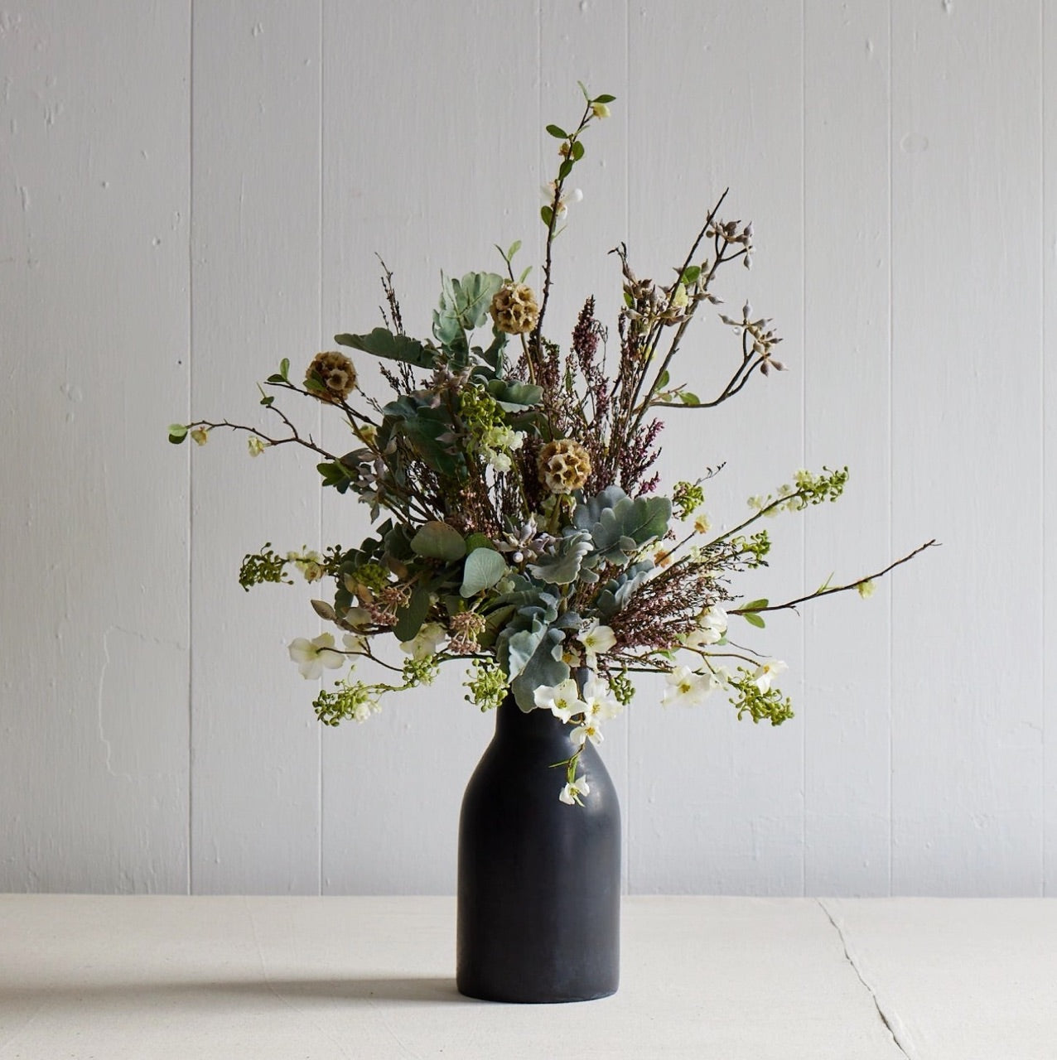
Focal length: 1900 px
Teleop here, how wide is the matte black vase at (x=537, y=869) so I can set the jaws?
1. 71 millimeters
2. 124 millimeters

2

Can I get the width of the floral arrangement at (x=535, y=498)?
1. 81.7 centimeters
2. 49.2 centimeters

2

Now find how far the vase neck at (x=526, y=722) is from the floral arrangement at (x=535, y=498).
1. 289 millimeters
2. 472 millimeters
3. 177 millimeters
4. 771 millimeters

3

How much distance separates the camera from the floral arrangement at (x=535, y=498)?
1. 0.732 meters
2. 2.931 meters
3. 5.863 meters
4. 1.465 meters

4

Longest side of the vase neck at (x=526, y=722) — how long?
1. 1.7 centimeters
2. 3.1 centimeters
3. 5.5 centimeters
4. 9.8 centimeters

3

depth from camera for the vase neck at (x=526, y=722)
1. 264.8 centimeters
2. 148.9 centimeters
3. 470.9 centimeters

2

